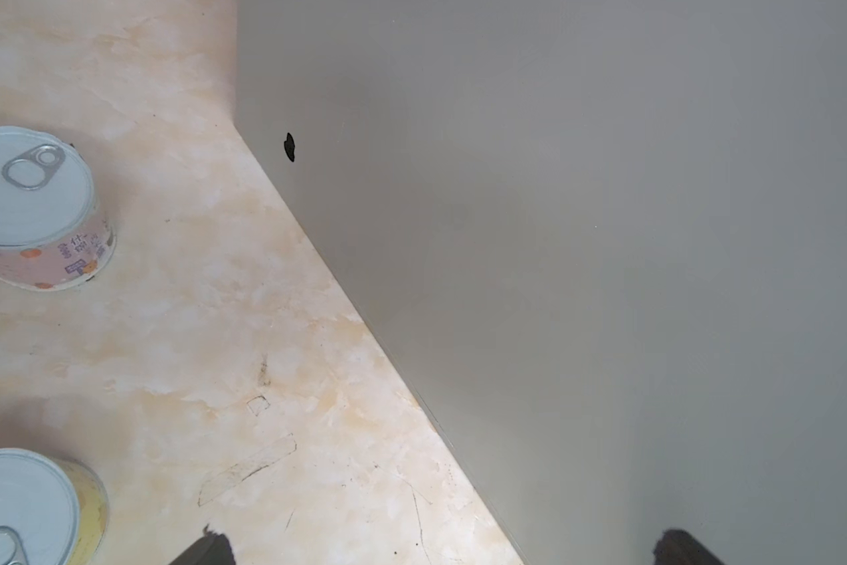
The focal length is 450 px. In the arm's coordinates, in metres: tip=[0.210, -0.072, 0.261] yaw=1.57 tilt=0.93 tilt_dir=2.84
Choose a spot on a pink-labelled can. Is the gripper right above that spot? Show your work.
Pink-labelled can: at (9, 191)
Spot straight below the gripper: (299, 528)
Error right in the picture ≈ -0.187 m
Error up in the picture ≈ 0.167 m
Picture right, in the arm's axes = (cos(yaw), sin(yaw)) = (cos(1.57), sin(1.57)) = (0.001, 1.000)
Picture up, in the arm's axes = (-sin(yaw), cos(yaw)) = (-1.000, 0.001)
Move = error right × picture right + error up × picture up = -0.187 × (0.001, 1.000) + 0.167 × (-1.000, 0.001) = (-0.167, -0.187) m
Goal = tip + move = (0.210, -0.072) + (-0.167, -0.187) = (0.043, -0.259) m
Length of the move = √((-0.167)² + (-0.187)²) = 0.251 m
Lined up (within 0.02 m)? 0.251 ≥ 0.02, so no
